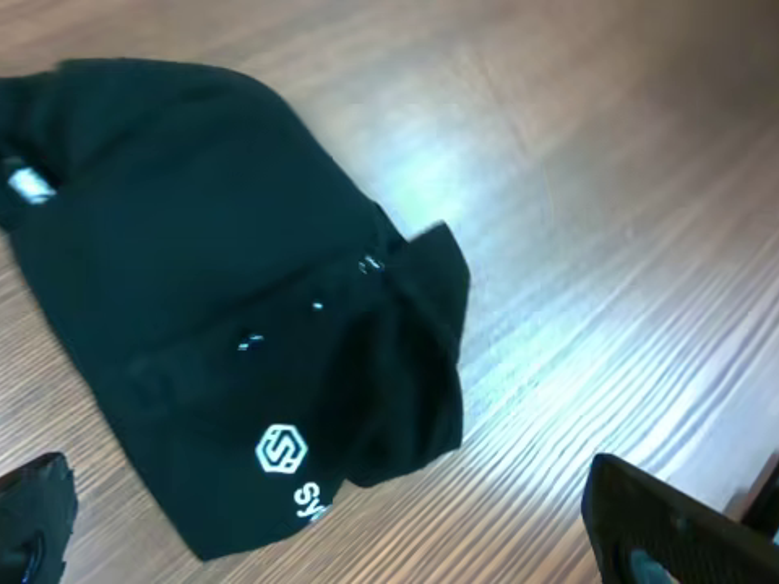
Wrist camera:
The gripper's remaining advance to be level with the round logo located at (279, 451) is 4.3 in.
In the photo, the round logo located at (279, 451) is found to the left of the gripper.
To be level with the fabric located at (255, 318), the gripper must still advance 5.2 in.
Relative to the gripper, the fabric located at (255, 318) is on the left.
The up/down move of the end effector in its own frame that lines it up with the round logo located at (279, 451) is 3.8 in down.
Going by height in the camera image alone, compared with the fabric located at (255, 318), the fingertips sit lower.
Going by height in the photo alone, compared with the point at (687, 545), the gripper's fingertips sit higher.
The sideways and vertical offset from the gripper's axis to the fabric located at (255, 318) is 1.3 in left and 1.5 in down.
